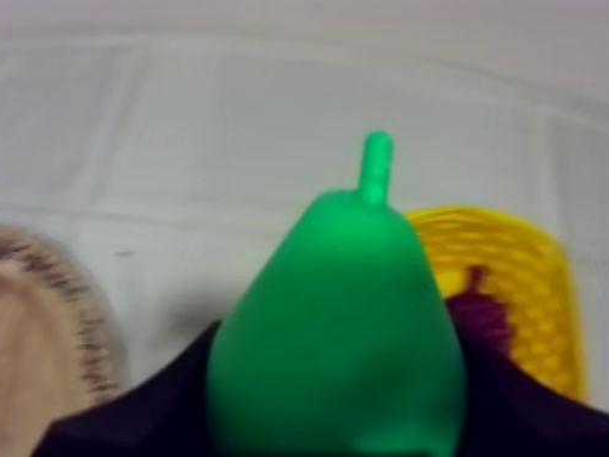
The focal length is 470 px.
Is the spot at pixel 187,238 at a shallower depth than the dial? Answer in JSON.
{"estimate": null}

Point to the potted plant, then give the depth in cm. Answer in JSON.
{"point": null, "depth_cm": null}

please estimate depth for the spot at pixel 186,184
In cm, please. Round it. Answer in JSON.
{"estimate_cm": 41}

Let me know whether the spot at pixel 127,212 is farther from the camera than 20 cm. Answer in JSON.
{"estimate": true}

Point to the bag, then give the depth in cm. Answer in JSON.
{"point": null, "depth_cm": null}

